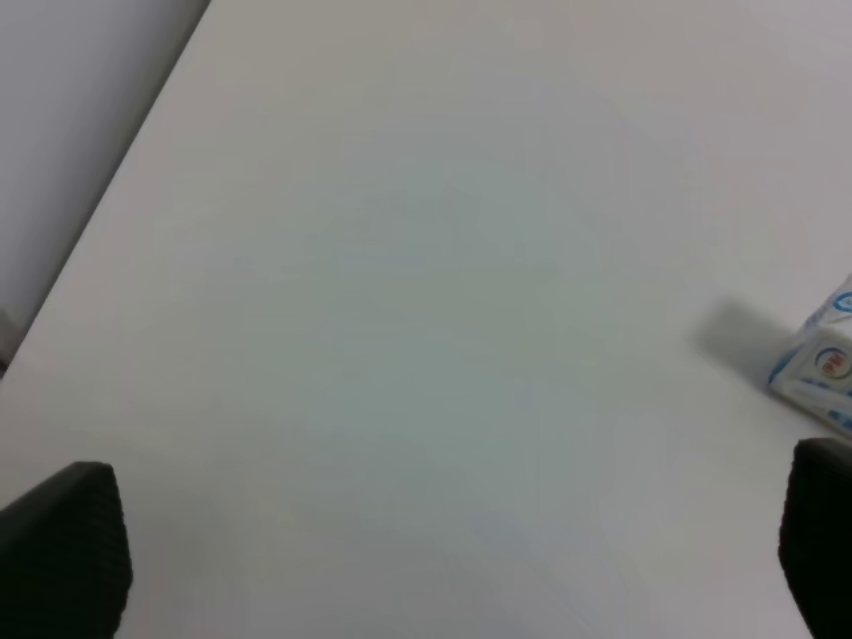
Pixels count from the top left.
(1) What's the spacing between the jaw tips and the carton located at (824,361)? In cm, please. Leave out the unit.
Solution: 30.0
